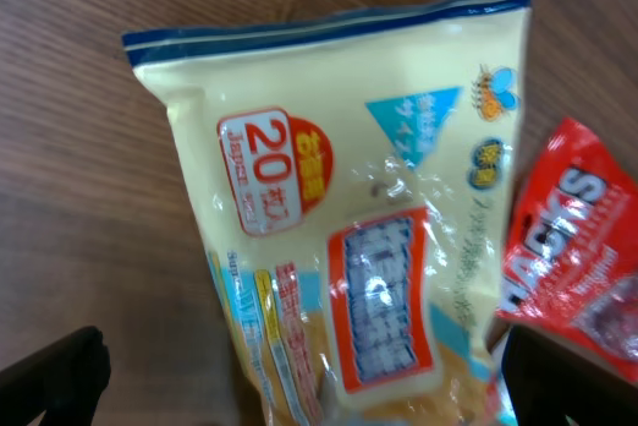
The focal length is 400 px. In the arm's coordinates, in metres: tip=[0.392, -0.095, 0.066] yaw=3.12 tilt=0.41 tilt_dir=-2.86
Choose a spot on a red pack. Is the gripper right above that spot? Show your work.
Red pack: pixel (600, 261)
Where the gripper would land: (250, 262)
Offset right in the picture ~ 0.194 m
Offset up in the picture ~ -0.035 m
Picture right, in the arm's axes = (cos(yaw), sin(yaw)) = (cos(3.12), sin(3.12)) = (-1.000, 0.022)
Picture up, in the arm's axes = (-sin(yaw), cos(yaw)) = (-0.022, -1.000)
Move = offset right * picture right + offset up * picture up = 0.194 * (-1.000, 0.022) + (-0.035) * (-0.022, -1.000) = (-0.193, 0.039) m
New position = tip + move = (0.392, -0.095) + (-0.193, 0.039) = (0.199, -0.056) m
Length of the move = sqrt((-0.193)**2 + 0.039**2) = 0.197 m
Lined up (within 0.02 m)? 0.197 >= 0.02, so no
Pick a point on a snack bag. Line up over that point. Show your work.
Snack bag: pixel (345, 114)
Where the gripper would land: (250, 262)
Offset right in the picture ~ 0.030 m
Offset up in the picture ~ 0.050 m
Picture right, in the arm's axes = (cos(yaw), sin(yaw)) = (cos(3.12), sin(3.12)) = (-1.000, 0.022)
Picture up, in the arm's axes = (-sin(yaw), cos(yaw)) = (-0.022, -1.000)
Move = offset right * picture right + offset up * picture up = 0.030 * (-1.000, 0.022) + 0.050 * (-0.022, -1.000) = (-0.031, -0.049) m
New position = tip + move = (0.392, -0.095) + (-0.031, -0.049) = (0.361, -0.144) m
Length of the move = sqrt((-0.031)**2 + (-0.049)**2) = 0.058 m
Lined up to begin with (within 0.02 m)? 0.058 >= 0.02, so no
